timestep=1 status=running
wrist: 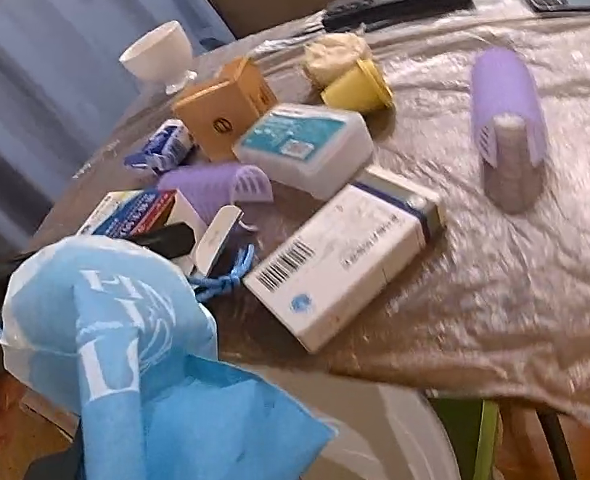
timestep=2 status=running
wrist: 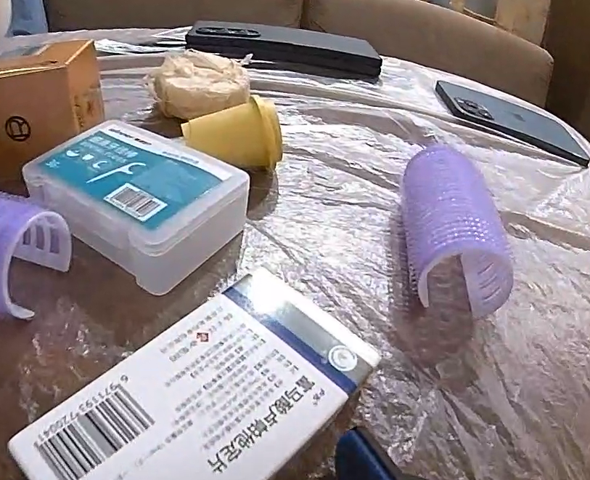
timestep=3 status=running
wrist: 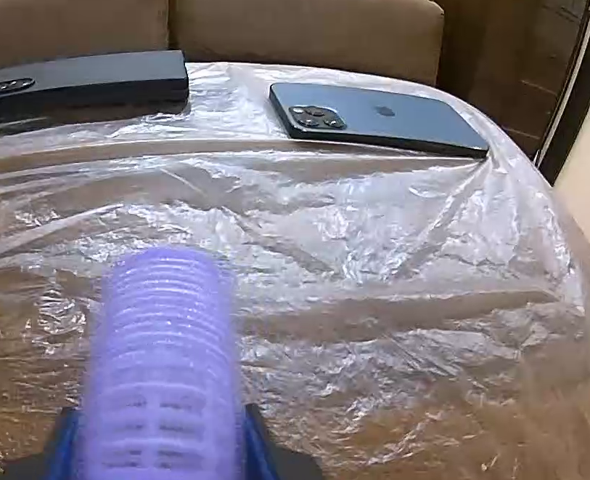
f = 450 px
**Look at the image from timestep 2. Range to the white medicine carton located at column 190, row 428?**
Looks like 10 cm.

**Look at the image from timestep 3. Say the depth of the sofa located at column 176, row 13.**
About 135 cm from the camera.

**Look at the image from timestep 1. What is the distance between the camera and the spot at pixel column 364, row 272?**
I'd estimate 19 cm.

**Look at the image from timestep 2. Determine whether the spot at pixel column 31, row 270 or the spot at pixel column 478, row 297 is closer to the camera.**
The spot at pixel column 31, row 270 is closer.

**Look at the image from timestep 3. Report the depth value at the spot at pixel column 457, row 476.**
Its depth is about 13 cm.

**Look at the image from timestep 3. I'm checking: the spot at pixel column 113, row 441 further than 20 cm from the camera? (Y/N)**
N

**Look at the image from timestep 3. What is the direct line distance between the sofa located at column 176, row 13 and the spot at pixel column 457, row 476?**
~154 cm

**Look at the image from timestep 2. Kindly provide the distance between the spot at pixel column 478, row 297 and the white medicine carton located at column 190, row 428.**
That's roughly 13 cm.

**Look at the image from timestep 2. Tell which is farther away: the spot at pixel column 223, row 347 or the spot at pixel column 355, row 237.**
That would be the spot at pixel column 355, row 237.

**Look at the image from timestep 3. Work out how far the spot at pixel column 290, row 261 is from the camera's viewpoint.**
18 cm, roughly.

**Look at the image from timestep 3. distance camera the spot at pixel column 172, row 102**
27 cm from the camera.

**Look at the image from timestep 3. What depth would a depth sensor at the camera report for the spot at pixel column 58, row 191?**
About 19 cm from the camera.

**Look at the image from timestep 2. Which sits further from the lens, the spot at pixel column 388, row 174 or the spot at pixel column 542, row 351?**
The spot at pixel column 388, row 174 is the more distant one.

